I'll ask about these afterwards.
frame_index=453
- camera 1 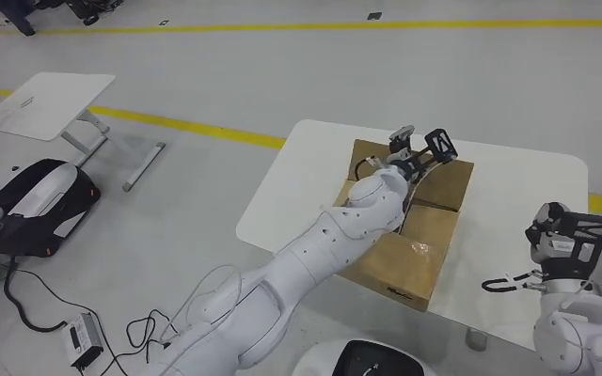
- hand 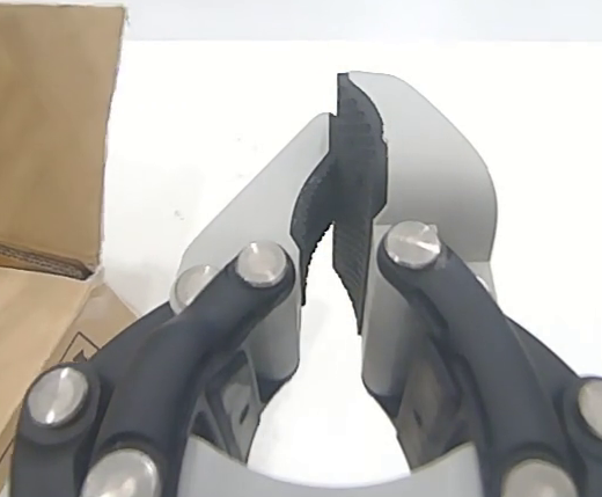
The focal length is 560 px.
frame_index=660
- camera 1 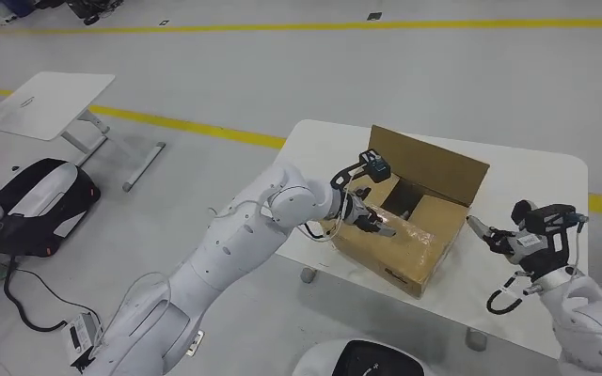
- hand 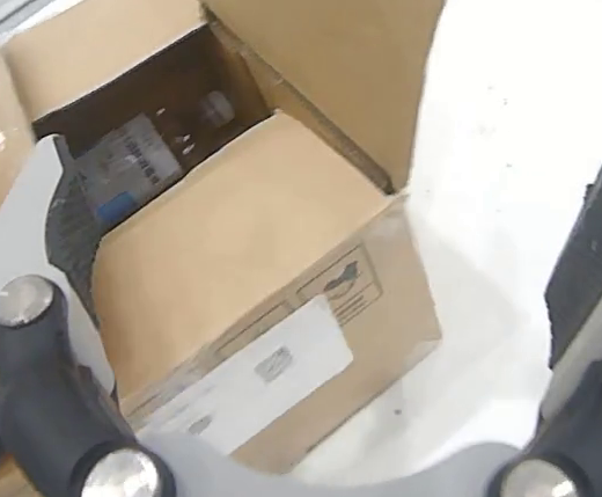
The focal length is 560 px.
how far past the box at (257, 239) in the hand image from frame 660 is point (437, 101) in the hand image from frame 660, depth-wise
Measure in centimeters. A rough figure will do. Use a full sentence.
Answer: Compared with the box at (257, 239) in the hand image from frame 660, point (437, 101) in the hand image from frame 660 is farther from the lens by 20 centimetres.
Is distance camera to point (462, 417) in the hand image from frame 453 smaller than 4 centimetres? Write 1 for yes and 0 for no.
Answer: 0
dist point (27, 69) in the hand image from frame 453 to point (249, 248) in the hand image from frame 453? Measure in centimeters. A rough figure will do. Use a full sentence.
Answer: The 3D distance between point (27, 69) in the hand image from frame 453 and point (249, 248) in the hand image from frame 453 comes to 24 centimetres.
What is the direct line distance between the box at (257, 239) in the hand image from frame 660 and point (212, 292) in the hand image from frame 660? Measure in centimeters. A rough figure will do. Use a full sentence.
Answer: Taking depth into account, the box at (257, 239) in the hand image from frame 660 and point (212, 292) in the hand image from frame 660 are 3 centimetres apart.
